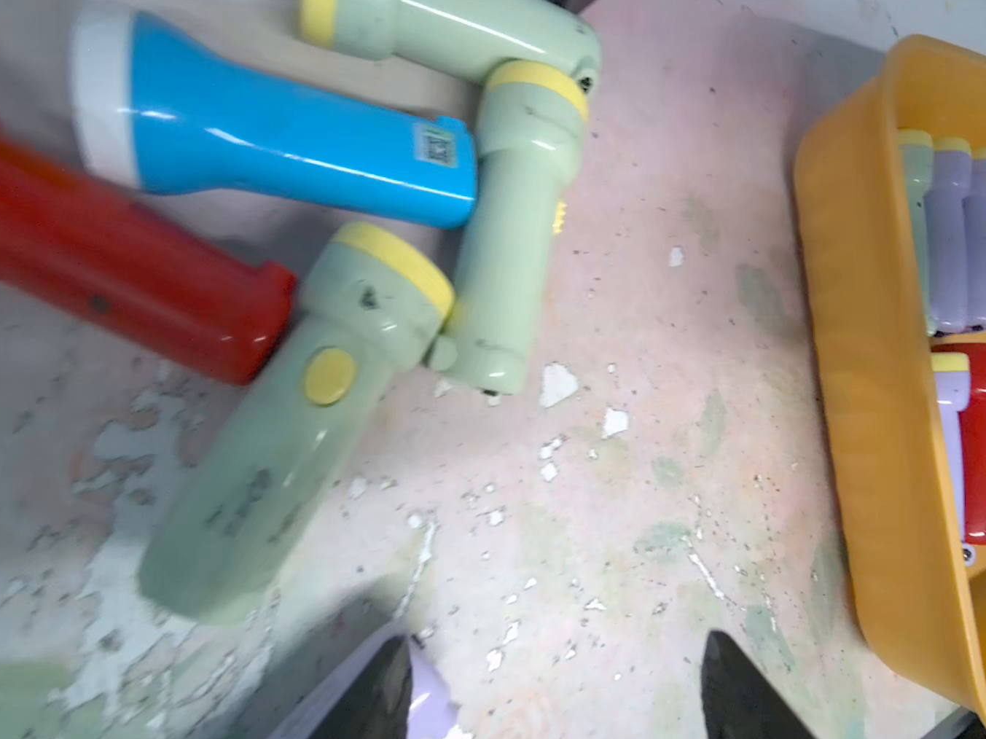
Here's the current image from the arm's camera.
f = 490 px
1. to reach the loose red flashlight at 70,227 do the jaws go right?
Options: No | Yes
No
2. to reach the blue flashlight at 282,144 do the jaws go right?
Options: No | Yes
No
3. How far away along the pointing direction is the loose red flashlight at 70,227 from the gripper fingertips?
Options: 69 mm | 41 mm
69 mm
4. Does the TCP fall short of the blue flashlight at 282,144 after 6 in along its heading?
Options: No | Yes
No
